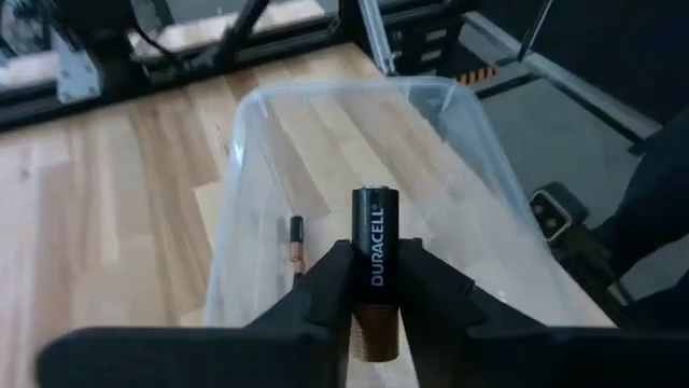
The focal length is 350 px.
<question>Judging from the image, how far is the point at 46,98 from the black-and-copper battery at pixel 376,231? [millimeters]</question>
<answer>About 628 millimeters apart.</answer>
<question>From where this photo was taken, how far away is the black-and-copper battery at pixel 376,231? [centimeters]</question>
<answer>I'd say 9.2 centimeters.</answer>
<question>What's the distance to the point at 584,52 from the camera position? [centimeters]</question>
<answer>186.2 centimeters from the camera.</answer>
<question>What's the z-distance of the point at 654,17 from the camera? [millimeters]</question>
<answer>It's about 1549 millimeters away.</answer>
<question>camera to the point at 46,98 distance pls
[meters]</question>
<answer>It's roughly 0.505 meters from the lens.</answer>
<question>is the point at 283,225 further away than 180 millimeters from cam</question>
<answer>yes</answer>
